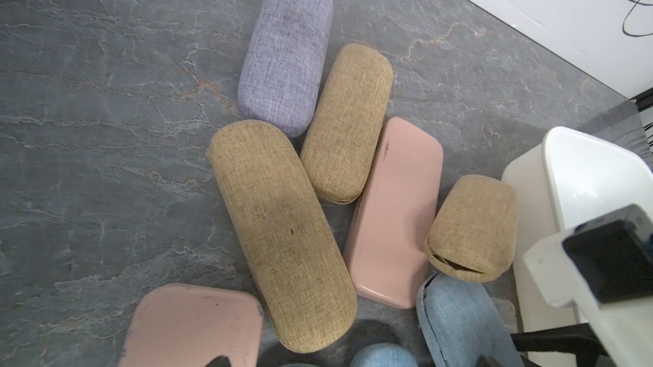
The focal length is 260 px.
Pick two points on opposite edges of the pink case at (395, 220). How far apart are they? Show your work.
Actual span ~ 16.1 cm
Edges: (374, 300), (421, 130)
Span in the image = sqrt((421 - 374)**2 + (300 - 130)**2) = 176 px
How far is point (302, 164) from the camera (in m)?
0.196
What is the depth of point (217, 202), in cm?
19.7
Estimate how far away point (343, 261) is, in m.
0.192
